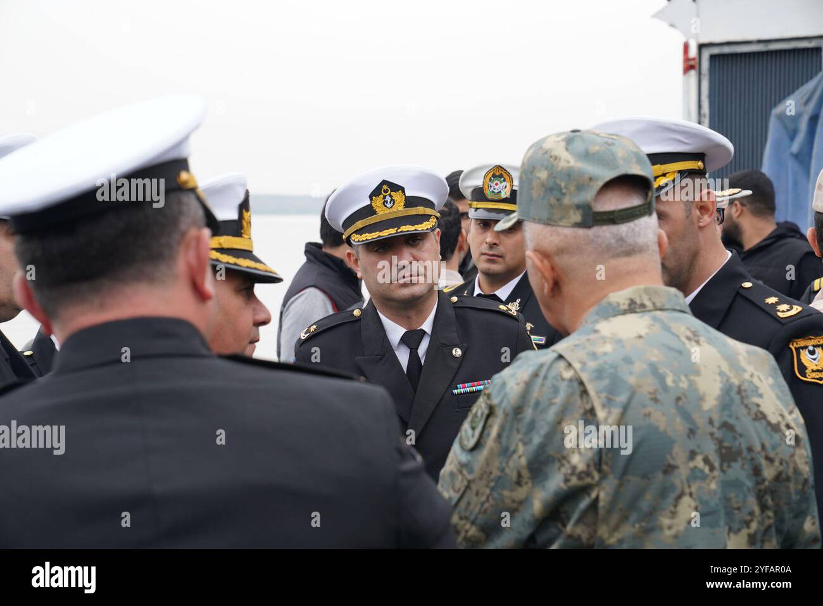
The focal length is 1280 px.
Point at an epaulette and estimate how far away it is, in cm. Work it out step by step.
Pixel: (292, 367)
Opposite edges: (221, 356), (361, 378)
Span in the image = √((361 - 221)² + (378 - 356)²) = 142 px
Actual span ≈ 16.2 cm
Depth = focal length · actual span / span in the image = 1280 · 16.2 / 142 = 146.0 cm
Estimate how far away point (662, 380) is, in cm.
159.4
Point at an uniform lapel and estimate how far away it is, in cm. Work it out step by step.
Pixel: (437, 365)
Opposite edges: (417, 435), (447, 296)
Span in the image = √((447 - 417)² + (435 - 296)²) = 142 px
Actual span ≈ 27.6 cm
Depth = focal length · actual span / span in the image = 1280 · 27.6 / 142 = 248.8 cm
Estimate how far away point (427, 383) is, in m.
2.447
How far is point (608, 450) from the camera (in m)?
1.584
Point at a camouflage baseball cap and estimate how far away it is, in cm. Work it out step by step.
Pixel: (577, 180)
Opposite edges: (494, 225), (647, 161)
Span in the image = √((647 - 494)² + (225 - 161)²) = 166 px
Actual span ≈ 22.3 cm
Depth = focal length · actual span / span in the image = 1280 · 22.3 / 166 = 172.0 cm
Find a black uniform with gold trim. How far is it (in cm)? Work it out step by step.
Pixel: (444, 363)
Opposite edges: (296, 359), (532, 348)
Span in the image = √((532 - 296)² + (359 - 348)²) = 236 px
Actual span ≈ 46.4 cm
Depth = focal length · actual span / span in the image = 1280 · 46.4 / 236 = 251.7 cm
